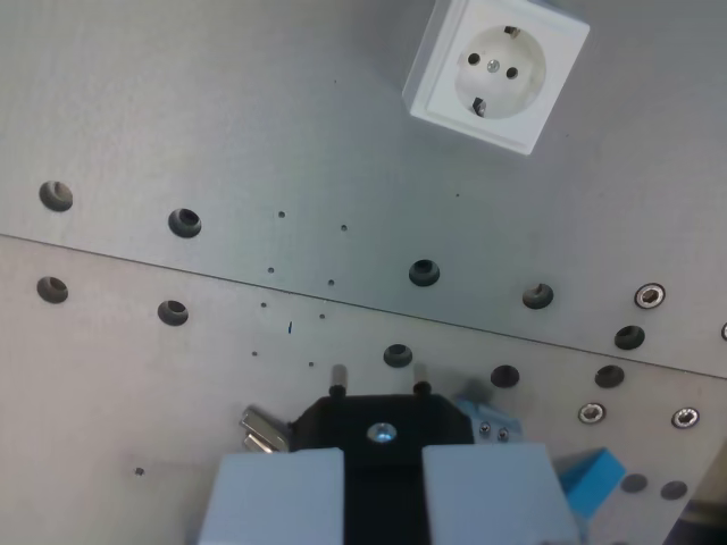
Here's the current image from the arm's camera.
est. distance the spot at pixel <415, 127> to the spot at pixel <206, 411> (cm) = 23.1
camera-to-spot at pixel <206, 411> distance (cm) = 45.6
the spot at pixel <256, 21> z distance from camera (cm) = 34.2
